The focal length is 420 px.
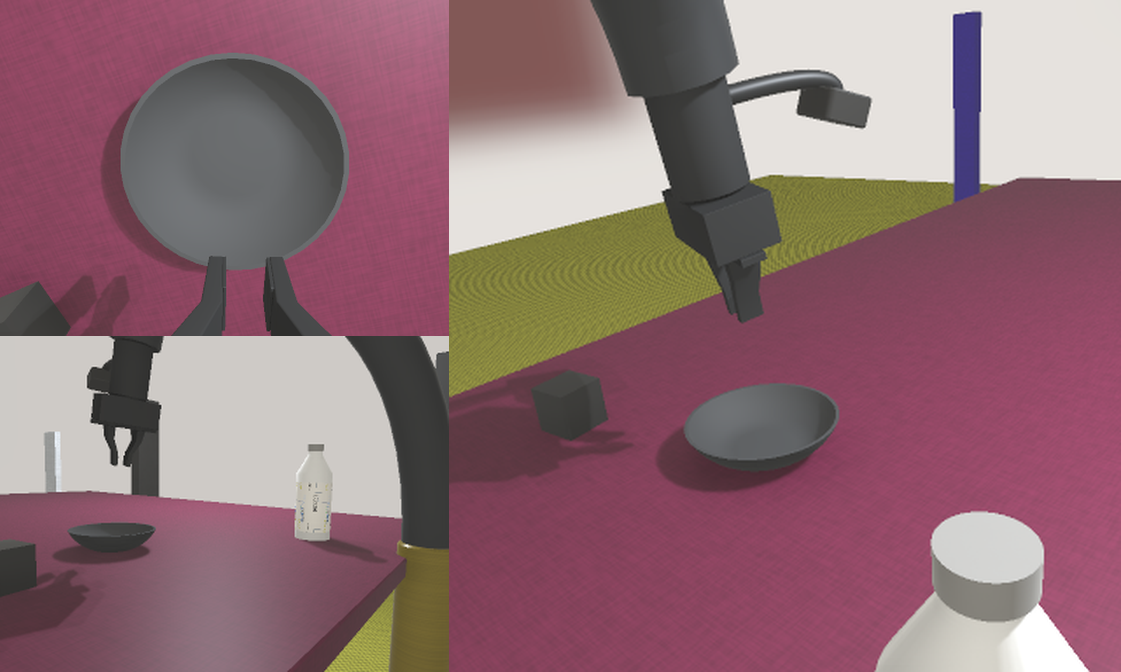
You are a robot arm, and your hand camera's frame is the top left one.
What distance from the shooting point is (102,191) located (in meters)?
0.29

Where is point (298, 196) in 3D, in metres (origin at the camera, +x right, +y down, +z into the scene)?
(0.047, 0.018, 0.271)

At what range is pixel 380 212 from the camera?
0.28m

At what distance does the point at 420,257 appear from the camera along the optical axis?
29.1 cm

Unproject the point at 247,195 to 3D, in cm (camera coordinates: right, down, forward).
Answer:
(1.5, 1.8, 28.1)

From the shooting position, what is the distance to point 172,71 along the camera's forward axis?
230 mm

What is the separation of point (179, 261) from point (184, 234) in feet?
0.13

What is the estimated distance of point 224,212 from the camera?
0.931 feet

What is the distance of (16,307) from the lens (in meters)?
0.29

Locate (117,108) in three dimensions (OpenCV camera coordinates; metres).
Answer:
(-0.069, -0.039, 0.272)

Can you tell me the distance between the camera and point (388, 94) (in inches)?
10.14

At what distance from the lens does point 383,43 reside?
0.25 metres

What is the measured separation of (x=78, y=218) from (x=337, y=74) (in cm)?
20.1

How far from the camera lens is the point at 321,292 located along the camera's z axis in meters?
0.31
